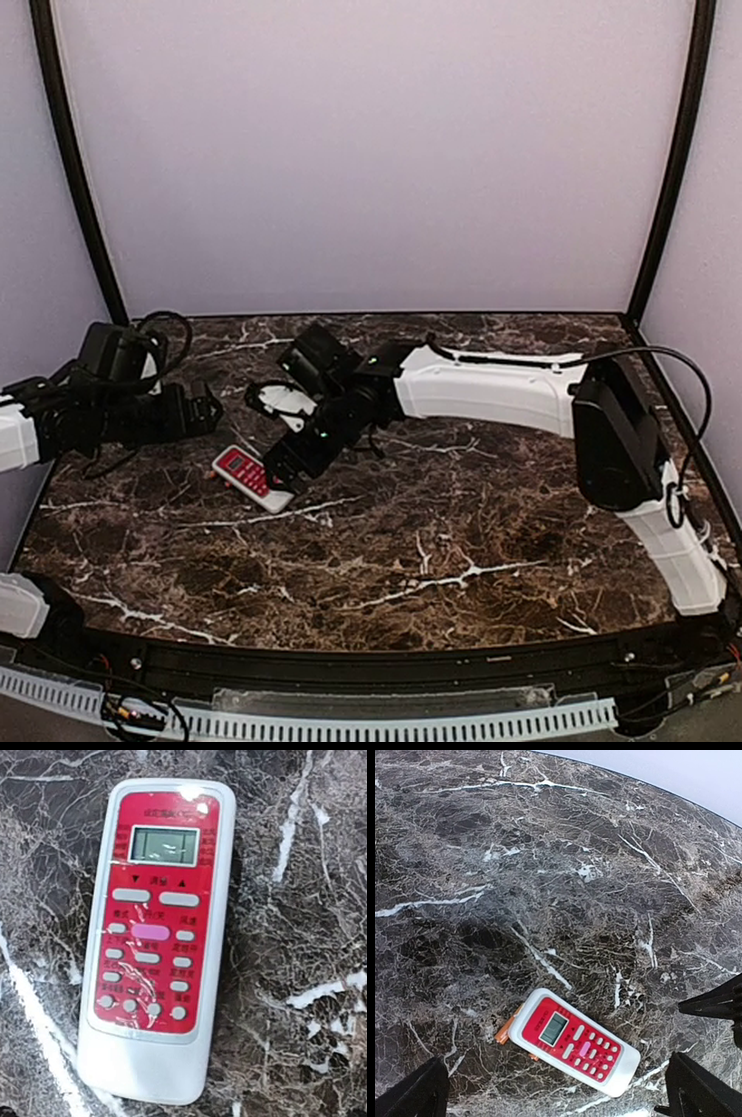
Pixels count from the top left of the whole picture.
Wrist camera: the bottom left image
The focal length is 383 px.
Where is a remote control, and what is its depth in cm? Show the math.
Pixel: (157, 935)
Endpoints: (89, 931), (221, 946)
Size in pixels = sqrt((221 - 89)^2 + (946 - 931)^2) = 133 px
Physical size: about 5.2 cm
Distance from the camera = focal length * physical size / size in pixels = 383 * 5.2 / 133 = 15.0 cm
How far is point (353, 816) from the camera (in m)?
0.168
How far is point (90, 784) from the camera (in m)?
0.188
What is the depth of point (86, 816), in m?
0.185
